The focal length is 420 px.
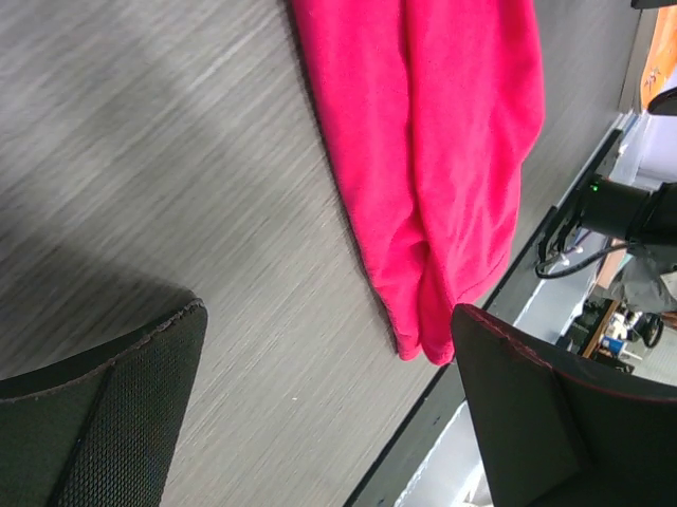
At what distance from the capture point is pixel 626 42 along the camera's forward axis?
407mm

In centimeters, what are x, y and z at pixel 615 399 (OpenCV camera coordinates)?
(4.3, 2.2, 6.4)

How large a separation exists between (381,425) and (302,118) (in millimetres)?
265

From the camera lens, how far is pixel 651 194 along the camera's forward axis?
457 millimetres

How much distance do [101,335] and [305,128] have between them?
9.7 cm

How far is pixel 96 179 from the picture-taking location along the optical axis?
0.108 metres

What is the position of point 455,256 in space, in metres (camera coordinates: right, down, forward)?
(0.071, 0.000, 0.255)

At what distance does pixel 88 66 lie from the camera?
9.7 centimetres

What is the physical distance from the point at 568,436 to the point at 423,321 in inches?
7.46

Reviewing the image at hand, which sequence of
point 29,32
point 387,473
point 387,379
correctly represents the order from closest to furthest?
point 29,32 < point 387,379 < point 387,473

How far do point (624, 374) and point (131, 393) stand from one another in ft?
0.341

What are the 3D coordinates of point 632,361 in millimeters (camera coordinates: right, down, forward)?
(1969, 714, 2763)

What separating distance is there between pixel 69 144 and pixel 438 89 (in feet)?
0.467

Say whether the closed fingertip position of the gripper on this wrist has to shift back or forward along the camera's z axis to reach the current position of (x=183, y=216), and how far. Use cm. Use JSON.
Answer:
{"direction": "back", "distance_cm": 1.8}

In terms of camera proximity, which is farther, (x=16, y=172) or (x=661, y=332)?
(x=661, y=332)

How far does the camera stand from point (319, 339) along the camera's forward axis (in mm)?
217

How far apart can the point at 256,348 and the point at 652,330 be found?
3.353 m

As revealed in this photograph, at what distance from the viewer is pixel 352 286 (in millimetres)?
220

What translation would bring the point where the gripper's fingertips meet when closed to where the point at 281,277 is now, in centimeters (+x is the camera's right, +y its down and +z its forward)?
(-2.1, -0.9, 2.7)

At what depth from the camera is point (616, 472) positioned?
0.066m

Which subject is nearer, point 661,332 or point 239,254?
point 239,254

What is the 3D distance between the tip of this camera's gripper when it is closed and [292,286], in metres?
0.039

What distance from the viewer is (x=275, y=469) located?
0.237 m

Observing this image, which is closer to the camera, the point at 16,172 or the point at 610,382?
the point at 610,382

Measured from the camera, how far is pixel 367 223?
0.192 meters

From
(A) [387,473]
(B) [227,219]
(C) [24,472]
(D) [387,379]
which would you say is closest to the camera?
(C) [24,472]

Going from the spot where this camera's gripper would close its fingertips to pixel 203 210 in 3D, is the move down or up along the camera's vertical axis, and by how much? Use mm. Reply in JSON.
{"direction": "up", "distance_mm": 33}
